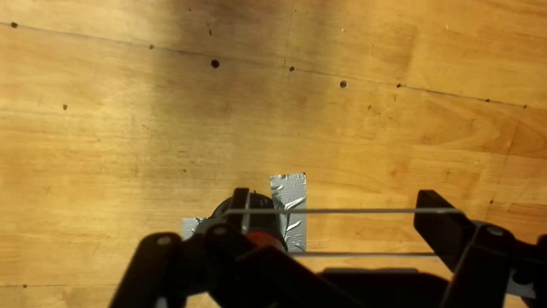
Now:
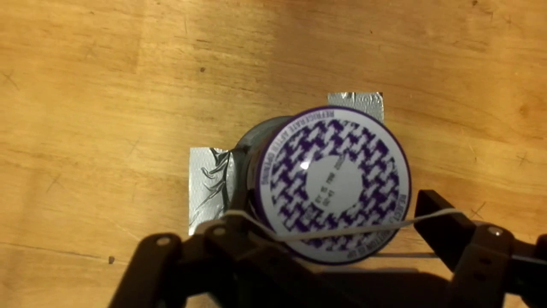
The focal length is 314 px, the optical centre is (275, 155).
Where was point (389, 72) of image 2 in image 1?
[310, 159]
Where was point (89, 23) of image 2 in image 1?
[99, 147]
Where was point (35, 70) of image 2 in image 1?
[66, 183]
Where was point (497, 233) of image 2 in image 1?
on the gripper
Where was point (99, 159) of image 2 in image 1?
[123, 232]
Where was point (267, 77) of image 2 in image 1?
[229, 170]
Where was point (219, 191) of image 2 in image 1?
hidden
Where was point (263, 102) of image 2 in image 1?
[227, 186]
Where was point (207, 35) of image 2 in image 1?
[186, 147]
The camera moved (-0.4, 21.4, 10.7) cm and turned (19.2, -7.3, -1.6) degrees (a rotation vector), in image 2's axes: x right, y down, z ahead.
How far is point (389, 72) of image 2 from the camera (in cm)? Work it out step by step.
Match in image 1: (310, 159)
Lens distortion: small
Corrected for the turn = (310, 159) rotated by (-19.2, 7.3, 1.6) degrees = (354, 272)
Disparity in y = 272 - 72 = 200 px
Pixels from centre = 272 - 155 = 117 px
Depth = (focal length * move down - pixels from centre * move ahead) / disparity = (314 * 21.4 - 117 * 10.7) / 200 = (6719.6 - 1251.9) / 200 = 5467.7 / 200 = 27.3 cm
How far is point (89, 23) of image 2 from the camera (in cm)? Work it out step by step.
Match in image 1: (99, 147)
Lens distortion: small
Corrected for the turn = (99, 147) rotated by (-19.2, 7.3, 1.6) degrees = (141, 248)
Disparity in y = 248 - 23 = 225 px
Pixels from centre = 248 - 155 = 93 px
Depth = (focal length * move down - pixels from centre * move ahead) / disparity = (314 * 21.4 - 93 * 10.7) / 225 = (6719.6 - 995.1) / 225 = 5724.5 / 225 = 25.4 cm
